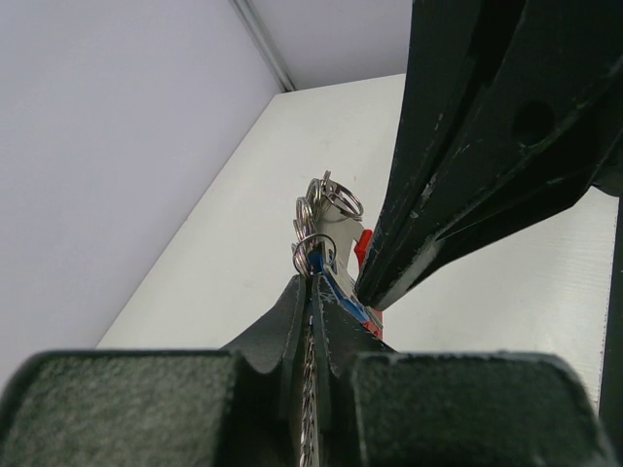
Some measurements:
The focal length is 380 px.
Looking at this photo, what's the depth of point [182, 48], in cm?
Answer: Roughly 72.3 centimetres from the viewpoint.
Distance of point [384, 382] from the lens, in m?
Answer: Looks like 0.032 metres.
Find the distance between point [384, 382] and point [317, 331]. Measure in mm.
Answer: I'd say 60 millimetres.
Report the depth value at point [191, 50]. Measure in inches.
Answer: That's 29.0 inches.
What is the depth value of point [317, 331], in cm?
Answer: About 9.2 centimetres from the camera.
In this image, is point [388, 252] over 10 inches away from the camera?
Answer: nope
